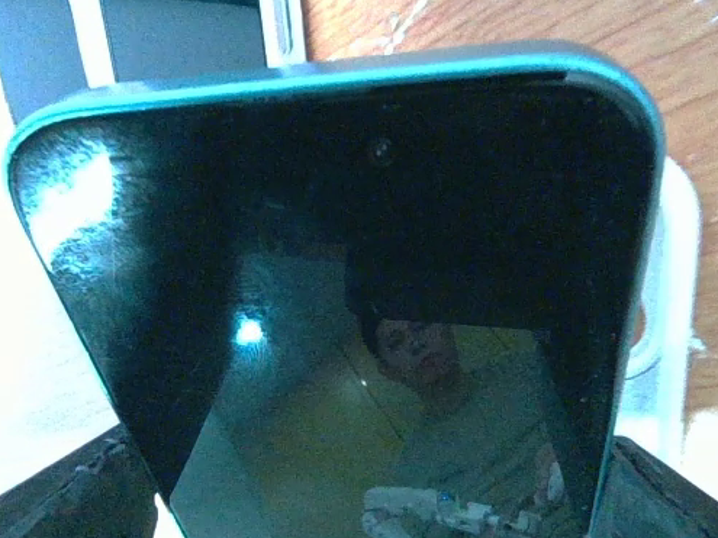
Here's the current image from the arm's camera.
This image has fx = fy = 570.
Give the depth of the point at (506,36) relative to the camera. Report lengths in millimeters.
Somewhere near 107 millimeters.
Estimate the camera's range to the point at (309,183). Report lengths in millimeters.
The point at (309,183) sits about 64 millimeters away.
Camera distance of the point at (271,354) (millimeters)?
Depth: 77 millimeters.
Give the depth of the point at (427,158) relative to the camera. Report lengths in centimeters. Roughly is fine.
Estimated at 6 centimeters.
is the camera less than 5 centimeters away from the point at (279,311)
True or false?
False
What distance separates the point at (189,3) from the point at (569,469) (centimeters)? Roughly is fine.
They're about 14 centimeters apart.
